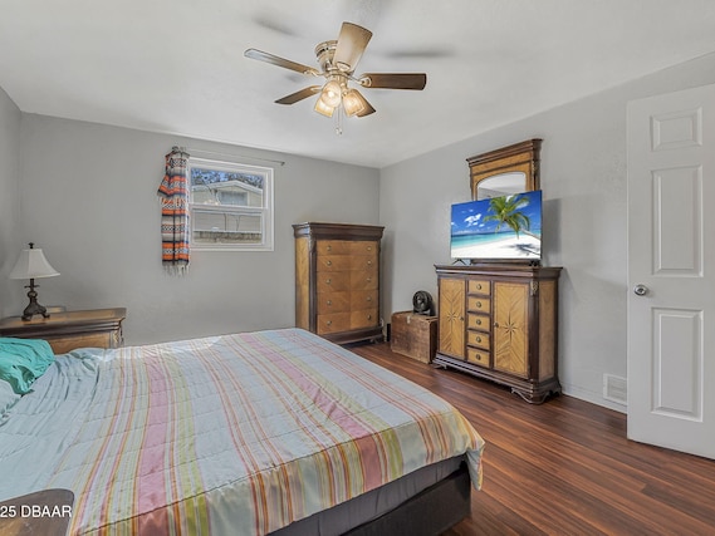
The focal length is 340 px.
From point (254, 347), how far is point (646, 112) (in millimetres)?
2934

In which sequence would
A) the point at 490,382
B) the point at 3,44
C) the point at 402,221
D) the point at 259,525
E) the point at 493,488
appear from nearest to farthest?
the point at 259,525 < the point at 493,488 < the point at 3,44 < the point at 490,382 < the point at 402,221

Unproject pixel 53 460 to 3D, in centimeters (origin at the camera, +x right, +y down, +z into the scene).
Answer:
(-92, 59, 108)

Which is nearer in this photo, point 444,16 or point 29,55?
point 444,16

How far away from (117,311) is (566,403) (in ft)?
12.8

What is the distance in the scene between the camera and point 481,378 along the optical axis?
126 inches

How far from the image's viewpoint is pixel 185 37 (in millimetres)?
2068

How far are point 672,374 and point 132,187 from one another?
4.70m

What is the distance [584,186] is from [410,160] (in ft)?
7.50

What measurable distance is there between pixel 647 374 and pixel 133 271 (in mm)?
4400

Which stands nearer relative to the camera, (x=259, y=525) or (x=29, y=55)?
(x=259, y=525)

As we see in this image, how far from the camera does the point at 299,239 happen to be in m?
4.36

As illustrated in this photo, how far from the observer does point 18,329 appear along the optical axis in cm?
247

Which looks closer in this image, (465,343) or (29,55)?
(29,55)

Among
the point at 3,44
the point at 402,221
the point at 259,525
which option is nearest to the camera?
the point at 259,525

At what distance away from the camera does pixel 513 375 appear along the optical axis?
2.87m

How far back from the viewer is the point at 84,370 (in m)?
1.90

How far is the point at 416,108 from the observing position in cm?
299

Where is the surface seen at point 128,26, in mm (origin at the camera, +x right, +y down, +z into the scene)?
(-1287, -1363, 1991)

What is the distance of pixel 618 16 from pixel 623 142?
1.00 metres

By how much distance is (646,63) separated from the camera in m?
2.25

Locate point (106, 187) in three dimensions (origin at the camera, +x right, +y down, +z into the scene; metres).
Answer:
(-2.45, -0.79, 3.46)

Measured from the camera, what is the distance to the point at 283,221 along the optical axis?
437cm
